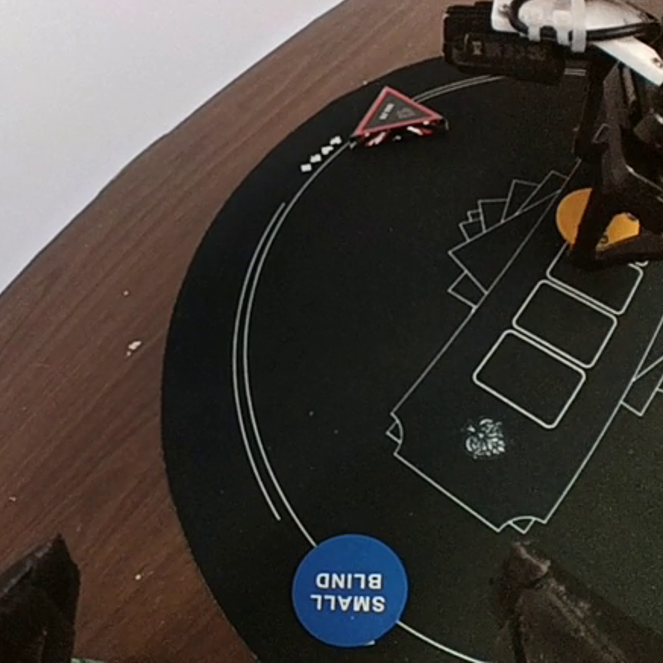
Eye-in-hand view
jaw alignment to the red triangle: Right: 7.0 cm / up: 7.4 cm.
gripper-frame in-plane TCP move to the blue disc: Right: 2.8 cm / down: 9.3 cm.
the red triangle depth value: 33.7 cm.
